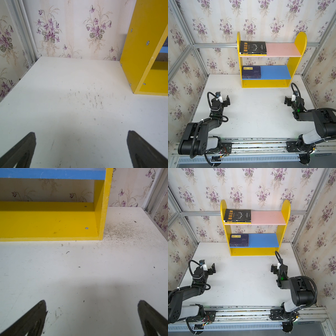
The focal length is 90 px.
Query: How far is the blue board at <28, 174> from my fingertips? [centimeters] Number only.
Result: 20.1
